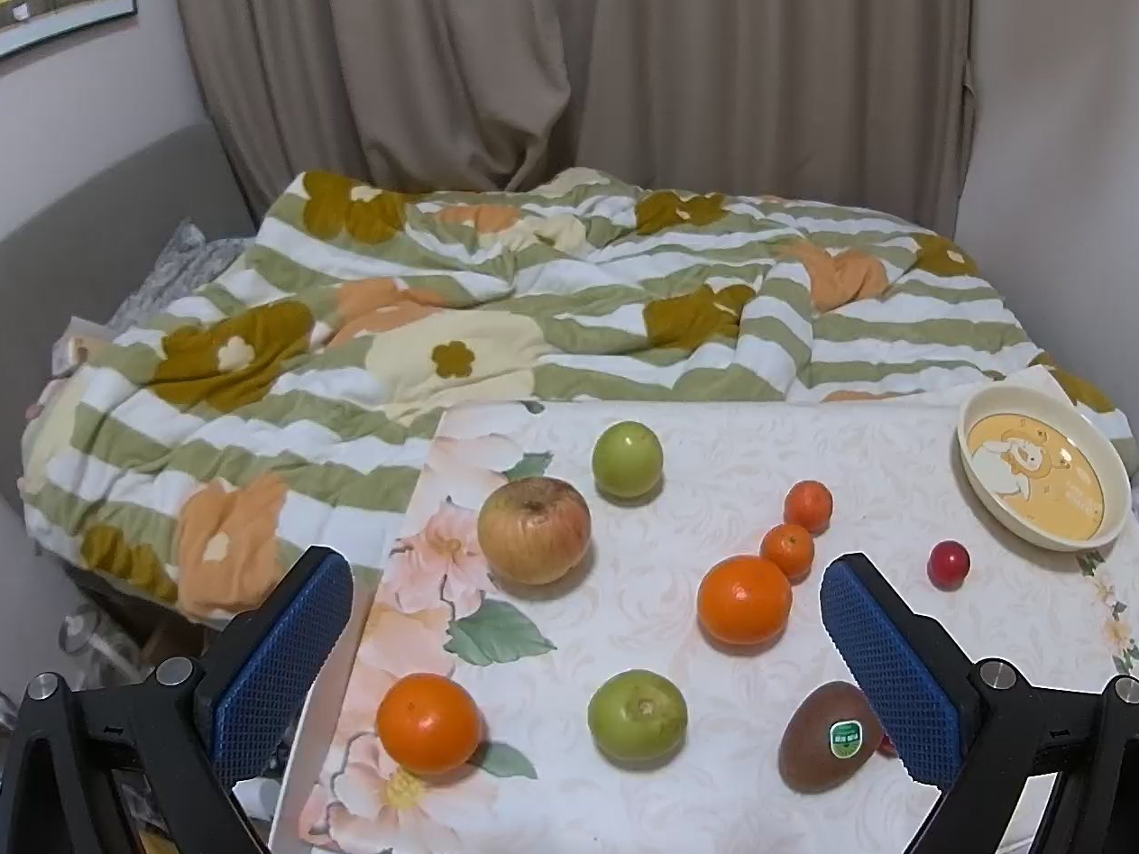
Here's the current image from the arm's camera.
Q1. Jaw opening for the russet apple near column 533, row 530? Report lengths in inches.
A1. 2.8 inches

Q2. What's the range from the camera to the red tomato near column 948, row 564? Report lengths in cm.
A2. 31.5 centimetres

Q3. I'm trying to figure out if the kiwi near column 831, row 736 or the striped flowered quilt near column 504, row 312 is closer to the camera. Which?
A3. The kiwi

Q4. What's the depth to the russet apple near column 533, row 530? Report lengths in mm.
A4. 321 millimetres

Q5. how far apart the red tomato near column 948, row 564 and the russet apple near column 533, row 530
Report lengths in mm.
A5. 285 millimetres

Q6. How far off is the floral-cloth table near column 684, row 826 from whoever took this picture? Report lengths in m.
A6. 0.227 metres

